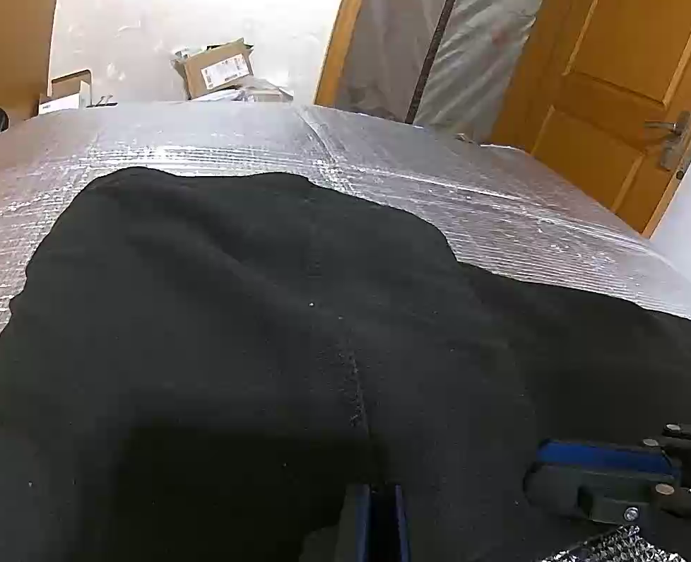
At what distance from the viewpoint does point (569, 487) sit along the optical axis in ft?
0.395

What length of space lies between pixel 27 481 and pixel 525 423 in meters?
0.176

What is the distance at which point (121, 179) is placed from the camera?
7.62 inches

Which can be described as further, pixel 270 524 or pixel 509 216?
pixel 509 216

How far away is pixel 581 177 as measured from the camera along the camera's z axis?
1.226 meters

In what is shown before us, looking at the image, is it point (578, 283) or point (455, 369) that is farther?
point (578, 283)

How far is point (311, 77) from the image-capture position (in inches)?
53.40

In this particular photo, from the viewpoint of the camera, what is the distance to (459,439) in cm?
13.6

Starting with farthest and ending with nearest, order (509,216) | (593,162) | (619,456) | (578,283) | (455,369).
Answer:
(593,162), (509,216), (578,283), (455,369), (619,456)

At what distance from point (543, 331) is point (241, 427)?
16.9 centimetres

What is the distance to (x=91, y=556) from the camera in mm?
81

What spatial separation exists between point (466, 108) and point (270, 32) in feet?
3.034

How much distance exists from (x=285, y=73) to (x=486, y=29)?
89.3 cm

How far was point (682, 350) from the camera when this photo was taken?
0.251 metres

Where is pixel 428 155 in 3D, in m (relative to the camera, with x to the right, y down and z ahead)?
(0.098, -0.158, 0.519)

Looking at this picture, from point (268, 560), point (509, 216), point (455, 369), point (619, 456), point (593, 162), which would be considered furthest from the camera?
point (593, 162)

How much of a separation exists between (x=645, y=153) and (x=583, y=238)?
33.13 inches

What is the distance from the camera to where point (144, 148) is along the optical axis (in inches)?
14.17

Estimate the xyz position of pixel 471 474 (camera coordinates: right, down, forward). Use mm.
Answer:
(42, 63, 128)

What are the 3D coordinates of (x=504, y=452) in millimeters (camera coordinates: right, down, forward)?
(57, 60, 139)

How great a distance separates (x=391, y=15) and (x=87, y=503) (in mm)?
1809

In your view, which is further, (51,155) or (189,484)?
(51,155)

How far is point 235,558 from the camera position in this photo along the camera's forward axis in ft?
0.306
